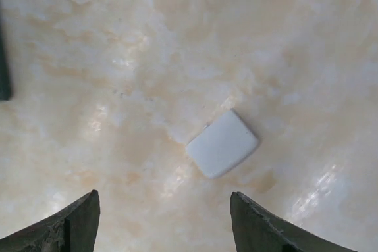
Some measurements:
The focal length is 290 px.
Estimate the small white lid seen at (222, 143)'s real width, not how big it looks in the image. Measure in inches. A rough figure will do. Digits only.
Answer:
2
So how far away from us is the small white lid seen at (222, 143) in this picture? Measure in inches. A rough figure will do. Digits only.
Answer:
9
